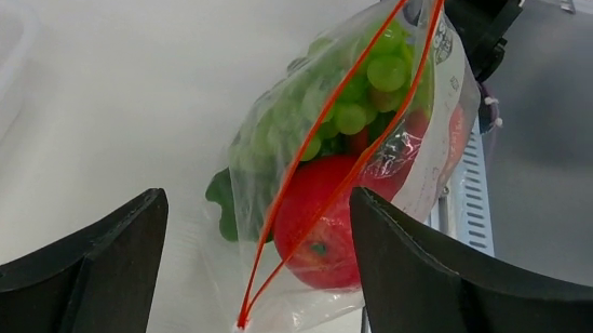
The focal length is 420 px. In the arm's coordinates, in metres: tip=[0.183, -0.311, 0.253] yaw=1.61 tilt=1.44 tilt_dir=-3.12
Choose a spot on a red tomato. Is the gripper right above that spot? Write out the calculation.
Red tomato: pixel (324, 262)
Spot straight below the gripper: (218, 320)
Gap right in the picture ≈ 0.044 m
Gap up in the picture ≈ 0.000 m
Picture right, in the arm's axes = (cos(yaw), sin(yaw)) = (cos(1.61), sin(1.61)) = (-0.039, 0.999)
Picture up, in the arm's axes = (-sin(yaw), cos(yaw)) = (-0.999, -0.039)
Move = gap right × picture right + gap up × picture up = 0.044 × (-0.039, 0.999) + 0.000 × (-0.999, -0.039) = (-0.002, 0.044) m
Target = tip + move = (0.183, -0.311) + (-0.002, 0.044) = (0.181, -0.267) m
Distance to move = √((-0.002)² + 0.044²) = 0.044 m
Lined up (within 0.02 m)? 0.044 ≥ 0.02, so no
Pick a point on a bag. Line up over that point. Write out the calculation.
Bag: pixel (372, 110)
Spot straight below the gripper: (218, 320)
Gap right in the picture ≈ 0.057 m
Gap up in the picture ≈ 0.058 m
Picture right, in the arm's axes = (cos(yaw), sin(yaw)) = (cos(1.61), sin(1.61)) = (-0.039, 0.999)
Picture up, in the arm's axes = (-sin(yaw), cos(yaw)) = (-0.999, -0.039)
Move = gap right × picture right + gap up × picture up = 0.057 × (-0.039, 0.999) + 0.058 × (-0.999, -0.039) = (-0.060, 0.055) m
Target = tip + move = (0.183, -0.311) + (-0.060, 0.055) = (0.123, -0.256) m
Distance to move = √((-0.060)² + 0.055²) = 0.081 m
Lined up before moving (within 0.02 m)? 0.081 ≥ 0.02, so no
